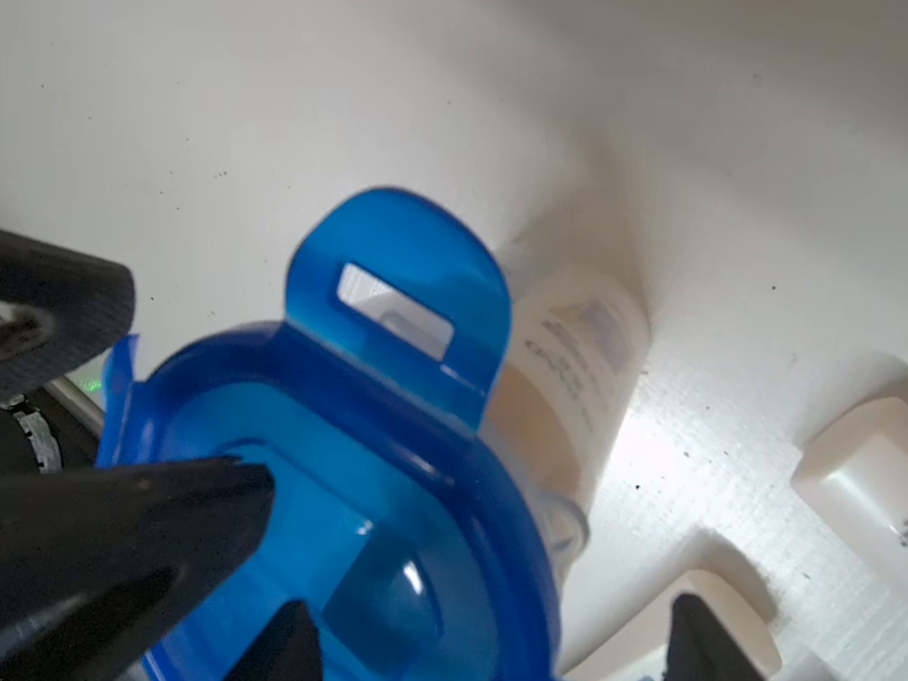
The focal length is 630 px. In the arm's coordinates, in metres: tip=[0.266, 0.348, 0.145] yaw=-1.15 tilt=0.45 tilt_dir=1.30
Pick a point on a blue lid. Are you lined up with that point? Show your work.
Blue lid: pixel (402, 543)
Spot straight below the gripper: (486, 634)
Offset right in the image ≈ -0.011 m
Offset up in the image ≈ 0.015 m
Image right, in the arm's axes = (cos(yaw), sin(yaw)) = (cos(-1.15), sin(-1.15)) = (0.408, -0.913)
Image up, in the arm's axes = (-sin(yaw), cos(yaw)) = (0.913, 0.408)
Move = offset right * image right + offset up * image up = -0.011 * (0.408, -0.913) + 0.015 * (0.913, 0.408) = (0.009, 0.016) m
Goal = tip + move = (0.266, 0.348) + (0.009, 0.016) = (0.275, 0.364) m
Length of the move = sqrt(0.009^2 + 0.016^2) = 0.018 m
Lined up (within 0.02 m)? 0.018 < 0.02, so yes
